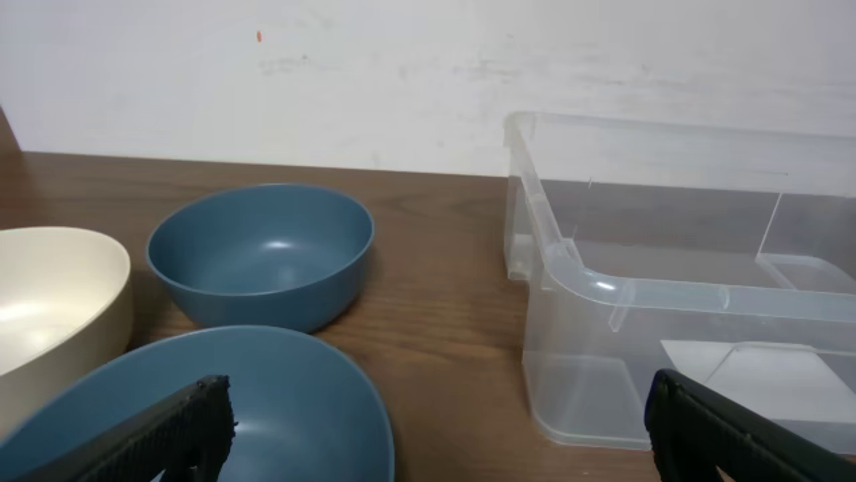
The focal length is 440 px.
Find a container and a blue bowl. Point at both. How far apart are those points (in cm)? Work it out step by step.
Container: pixel (682, 225), depth ≈ 45.8 cm
Blue bowl: pixel (257, 255), depth ≈ 40.0 cm
Gap in the image plane ≈ 42.8 cm
Depth gap = 45.8 - 40.0 = 5.8 cm
Total distance = sqrt(gap in the image plane^2 + depth gap^2) = sqrt(42.8^2 + 5.8^2) = 43.2 cm
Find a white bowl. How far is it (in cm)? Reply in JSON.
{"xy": [67, 315], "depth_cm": 33.3}
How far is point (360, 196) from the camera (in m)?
0.534
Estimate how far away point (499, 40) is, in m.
0.515
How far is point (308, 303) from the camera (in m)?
0.300
